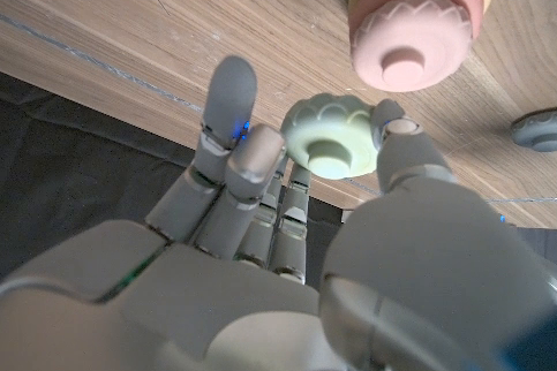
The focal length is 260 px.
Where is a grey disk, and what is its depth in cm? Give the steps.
Position in the image: (551, 128)
Edge pixels: (549, 108), (556, 150)
Size in the image = sqrt((556 - 549)^2 + (150 - 108)^2) = 43 px
Physical size ≈ 4.5 cm
Depth = focal length * physical size / size in the image = 260 * 4.5 / 43 = 27.2 cm
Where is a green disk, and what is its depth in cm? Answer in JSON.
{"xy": [333, 137], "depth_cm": 13.0}
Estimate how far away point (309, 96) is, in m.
0.35
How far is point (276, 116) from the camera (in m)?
0.42
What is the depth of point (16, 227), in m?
0.51
